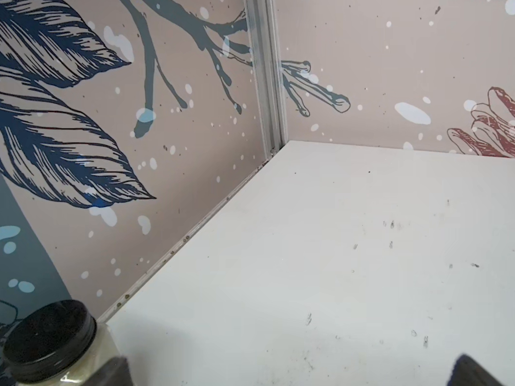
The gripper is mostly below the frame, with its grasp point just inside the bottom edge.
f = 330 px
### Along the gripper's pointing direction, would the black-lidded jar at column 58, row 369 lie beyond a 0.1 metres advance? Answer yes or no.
no

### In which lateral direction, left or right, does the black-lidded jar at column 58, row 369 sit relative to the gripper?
left

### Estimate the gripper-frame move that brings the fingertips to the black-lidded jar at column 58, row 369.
0.121 metres to the left / 0.077 metres down / 0.057 metres forward

